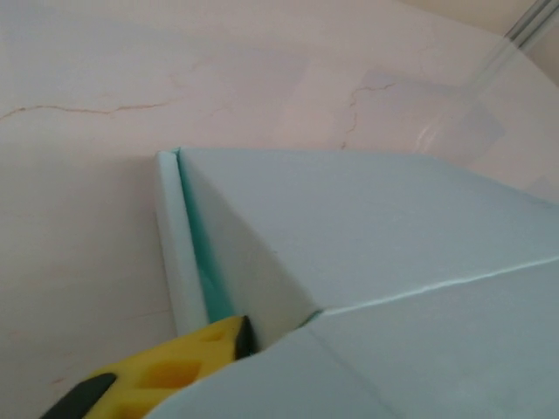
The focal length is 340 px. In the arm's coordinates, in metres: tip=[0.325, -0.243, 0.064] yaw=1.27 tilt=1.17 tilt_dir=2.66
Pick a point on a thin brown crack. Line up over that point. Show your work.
Thin brown crack: pixel (109, 113)
Going straight down, the gripper lands at: (285, 336)
Error right in the image ~ -0.081 m
Error up in the image ~ 0.123 m
Image right, in the arm's axes = (cos(yaw), sin(yaw)) = (cos(1.27), sin(1.27)) = (0.296, 0.955)
Image up, in the arm's axes = (-sin(yaw), cos(yaw)) = (-0.955, 0.296)
Move = error right * image right + error up * image up = -0.081 * (0.296, 0.955) + 0.123 * (-0.955, 0.296) = (-0.141, -0.041) m
Target = tip + move = (0.325, -0.243) + (-0.141, -0.041) = (0.184, -0.284) m
Distance to move = sqrt((-0.141)**2 + (-0.041)**2) = 0.147 m
Lined up before moving (within 0.02 m)? 0.147 >= 0.02, so no
